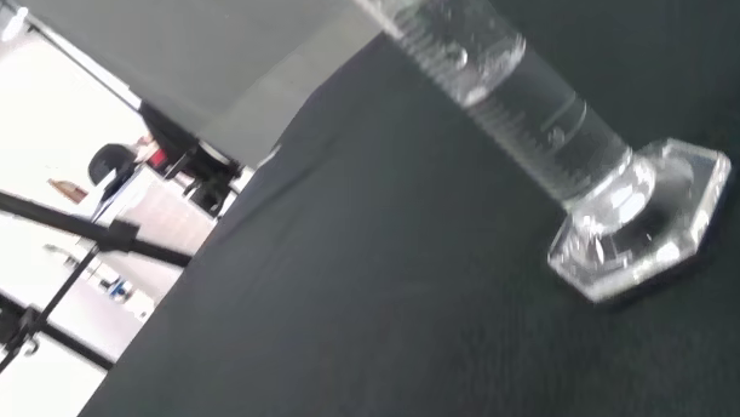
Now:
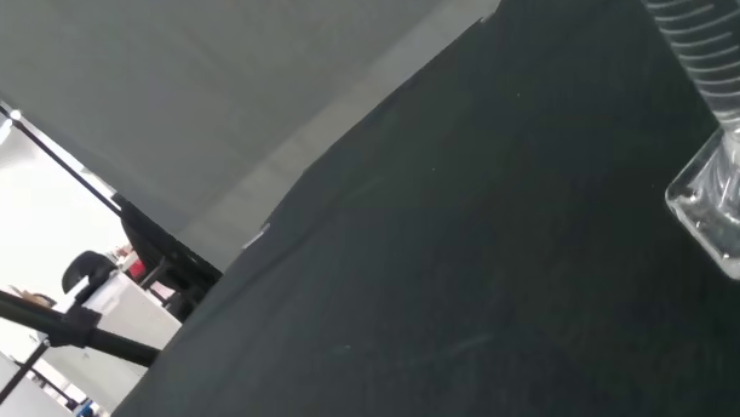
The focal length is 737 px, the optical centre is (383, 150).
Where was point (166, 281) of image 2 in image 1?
[187, 172]
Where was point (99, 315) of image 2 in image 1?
[138, 227]
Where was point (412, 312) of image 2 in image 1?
[379, 256]
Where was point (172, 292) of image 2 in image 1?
[193, 180]
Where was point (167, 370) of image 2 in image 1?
[199, 275]
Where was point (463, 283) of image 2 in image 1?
[413, 239]
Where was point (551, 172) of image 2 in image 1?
[480, 157]
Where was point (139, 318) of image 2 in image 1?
[165, 209]
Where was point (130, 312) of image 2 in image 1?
[155, 204]
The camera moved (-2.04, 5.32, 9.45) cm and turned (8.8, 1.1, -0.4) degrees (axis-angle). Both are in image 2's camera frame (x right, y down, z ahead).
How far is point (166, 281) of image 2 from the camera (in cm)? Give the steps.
Match in image 1: (187, 172)
Lens distortion: small
Without the rotation = (187, 172) rotated by (-8.8, -1.1, 0.4) degrees = (168, 286)
Shift in y = 286 - 281 = 5 px, too small to triangulate
Depth by eye ≈ 346.7 cm
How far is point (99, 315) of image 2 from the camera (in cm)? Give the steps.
Match in image 1: (138, 227)
Lens distortion: small
Without the rotation = (138, 227) rotated by (-8.8, -1.1, 0.4) degrees = (114, 343)
Shift in y = 343 - 315 = 28 px
Pixels from centre = 343 - 150 = 193 px
Depth = (focal length · move down - pixels from centre · move ahead) / shift = (737 · 5.32 - 193 · 9.45) / 28 = (3920.84 - 1823.85) / 28 = 2096.99 / 28 = 74.9 cm
